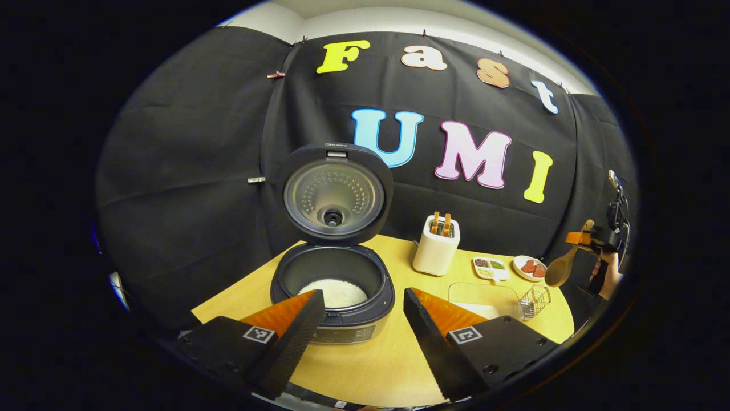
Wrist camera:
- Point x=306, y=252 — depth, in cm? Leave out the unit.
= 37.6
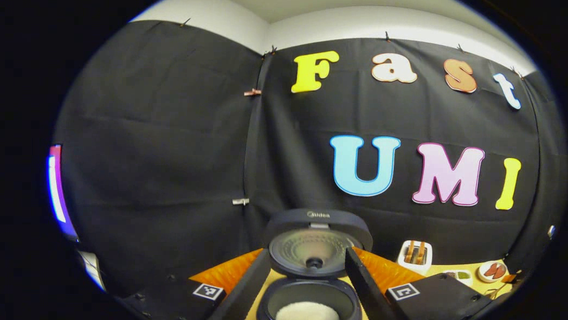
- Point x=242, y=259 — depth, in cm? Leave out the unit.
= 11.6
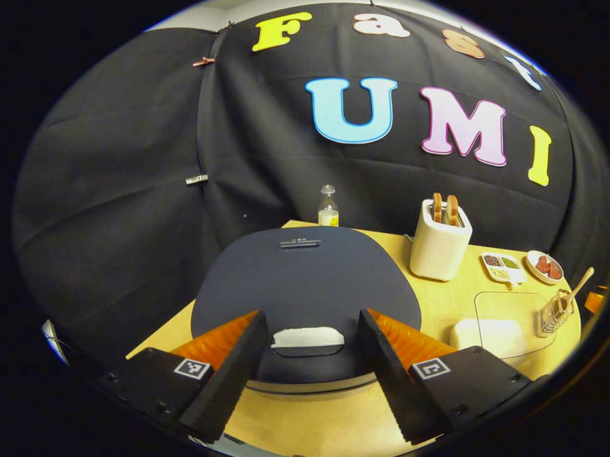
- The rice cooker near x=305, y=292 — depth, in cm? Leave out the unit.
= 17.5
